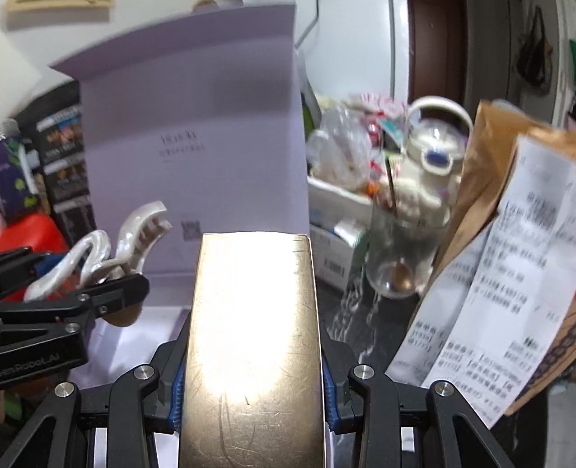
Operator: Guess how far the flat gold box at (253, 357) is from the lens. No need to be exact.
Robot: 8 centimeters.
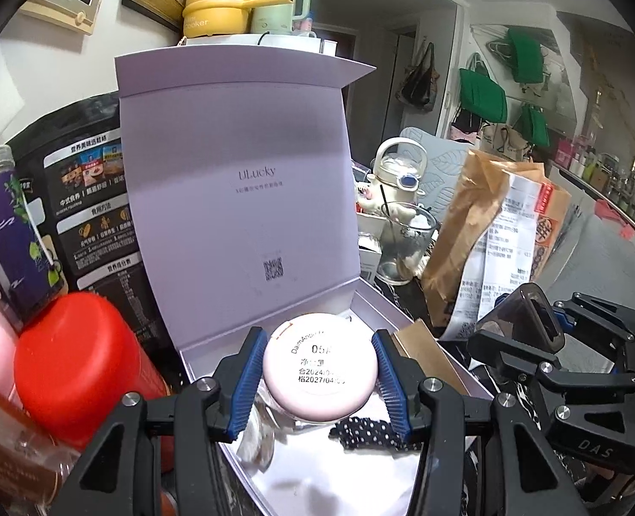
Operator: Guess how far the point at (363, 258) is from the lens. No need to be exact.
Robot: 35 centimeters.
